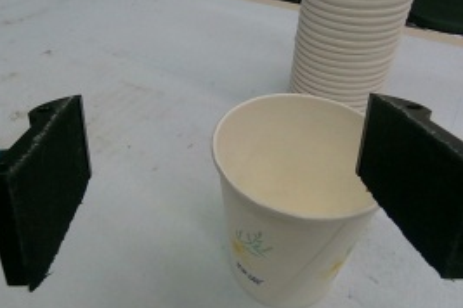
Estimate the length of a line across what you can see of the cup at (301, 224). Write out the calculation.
True size ≈ 9.6 cm
Opposite edges: (281, 94), (314, 301)
Size in pixels = √((314 − 281)² + (301 − 94)²) = 210 px
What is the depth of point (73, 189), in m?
0.098
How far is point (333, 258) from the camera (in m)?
0.144
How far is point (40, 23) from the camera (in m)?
0.465
